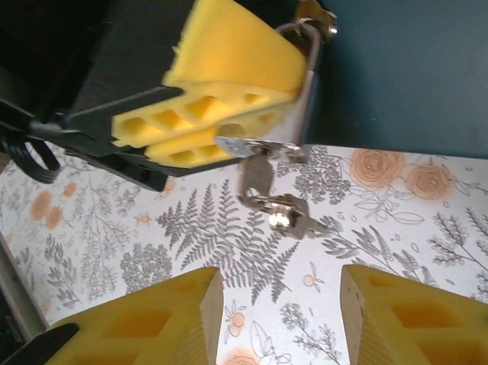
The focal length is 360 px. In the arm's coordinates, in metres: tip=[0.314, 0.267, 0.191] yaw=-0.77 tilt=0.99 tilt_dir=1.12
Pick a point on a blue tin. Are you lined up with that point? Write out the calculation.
Blue tin: at (437, 40)
Going straight down, the gripper lands at: (395, 309)
Error right in the picture ~ 0.052 m
Error up in the picture ~ 0.059 m
Picture right, in the arm's axes = (cos(yaw), sin(yaw)) = (cos(-0.77), sin(-0.77)) = (0.718, -0.696)
Picture up, in the arm's axes = (-sin(yaw), cos(yaw)) = (0.696, 0.718)
Move = error right * picture right + error up * picture up = 0.052 * (0.718, -0.696) + 0.059 * (0.696, 0.718) = (0.078, 0.006) m
Goal = tip + move = (0.314, 0.267) + (0.078, 0.006) = (0.392, 0.273) m
Length of the move = sqrt(0.078**2 + 0.006**2) = 0.078 m
Lined up (within 0.02 m)? 0.078 >= 0.02, so no
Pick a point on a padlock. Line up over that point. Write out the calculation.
Padlock: at (303, 107)
Going straight down, the gripper lands at: (395, 309)
Error right in the picture ~ 0.011 m (as if seen from straight overhead; perspective puts the point's pixel left of the landing spot)
Error up in the picture ~ 0.048 m
Picture right, in the arm's axes = (cos(yaw), sin(yaw)) = (cos(-0.77), sin(-0.77)) = (0.718, -0.696)
Picture up, in the arm's axes = (-sin(yaw), cos(yaw)) = (0.696, 0.718)
Move = error right * picture right + error up * picture up = 0.011 * (0.718, -0.696) + 0.048 * (0.696, 0.718) = (0.041, 0.027) m
Goal = tip + move = (0.314, 0.267) + (0.041, 0.027) = (0.355, 0.294) m
Length of the move = sqrt(0.041**2 + 0.027**2) = 0.049 m
Already lined up (within 0.02 m)? 0.049 >= 0.02, so no
